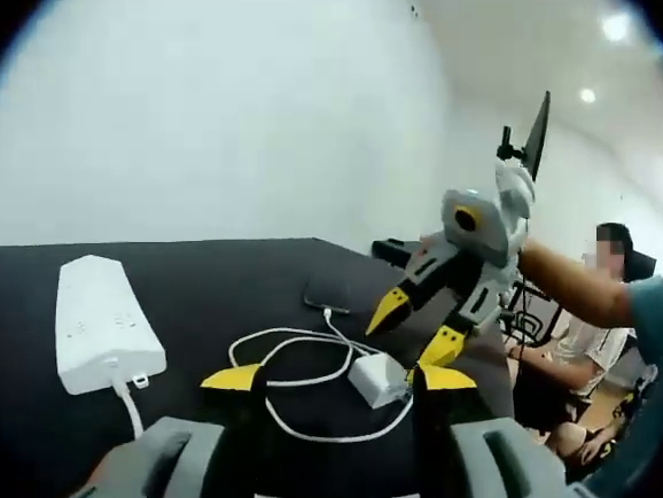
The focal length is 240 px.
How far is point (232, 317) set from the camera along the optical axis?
27.3 centimetres

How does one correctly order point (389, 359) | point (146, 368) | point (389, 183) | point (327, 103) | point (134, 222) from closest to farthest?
point (146, 368)
point (389, 359)
point (134, 222)
point (327, 103)
point (389, 183)

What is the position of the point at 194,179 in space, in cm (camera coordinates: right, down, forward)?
(-31.3, -16.2, 47.9)

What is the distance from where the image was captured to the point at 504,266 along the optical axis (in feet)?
0.578

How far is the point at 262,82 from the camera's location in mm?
507

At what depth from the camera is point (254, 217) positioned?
66.3 centimetres

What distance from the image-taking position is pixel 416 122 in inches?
51.07

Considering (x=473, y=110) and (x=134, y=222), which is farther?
(x=473, y=110)

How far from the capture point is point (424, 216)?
1942mm

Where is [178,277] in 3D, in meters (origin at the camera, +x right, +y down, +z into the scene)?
(-0.240, 0.041, 0.325)

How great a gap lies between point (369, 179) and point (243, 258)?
77.7cm

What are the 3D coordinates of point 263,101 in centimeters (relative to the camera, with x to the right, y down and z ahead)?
(-18.0, -39.0, 53.9)

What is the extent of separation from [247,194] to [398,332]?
507 millimetres

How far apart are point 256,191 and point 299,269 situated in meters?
0.270

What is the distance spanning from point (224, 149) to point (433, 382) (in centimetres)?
60.2

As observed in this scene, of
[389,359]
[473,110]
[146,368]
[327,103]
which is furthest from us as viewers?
[473,110]

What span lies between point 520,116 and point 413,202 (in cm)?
155.5

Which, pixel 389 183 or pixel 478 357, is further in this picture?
pixel 389 183

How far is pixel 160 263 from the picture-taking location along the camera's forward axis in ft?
1.133

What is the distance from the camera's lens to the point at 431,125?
4.934 ft

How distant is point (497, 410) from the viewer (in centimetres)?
18.5

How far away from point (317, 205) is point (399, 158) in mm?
685
